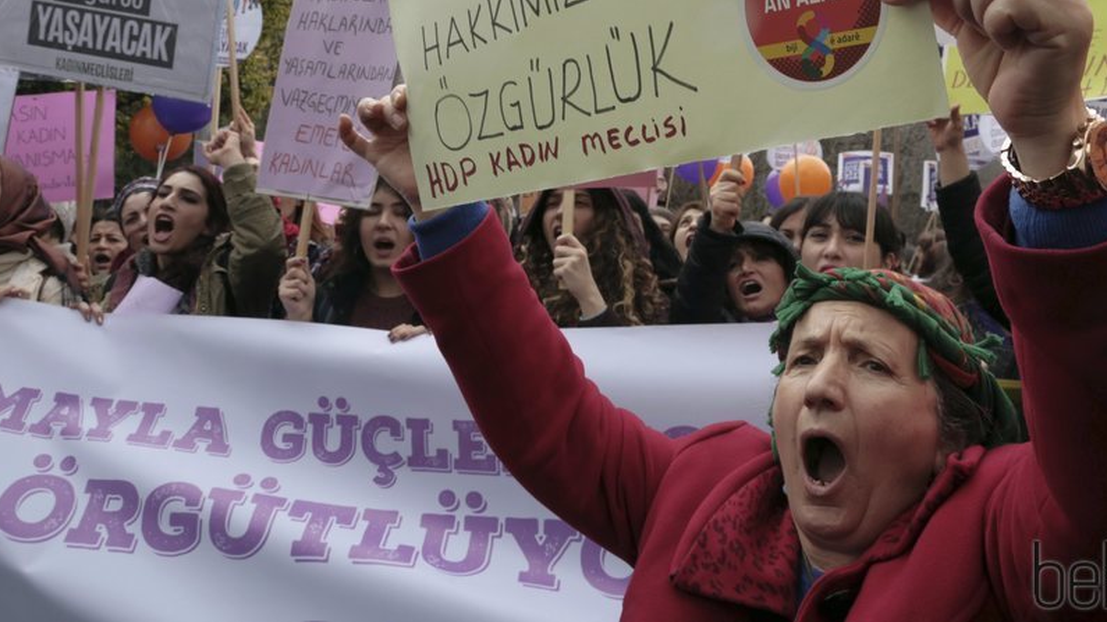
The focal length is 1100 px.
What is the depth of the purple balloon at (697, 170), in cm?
817.6
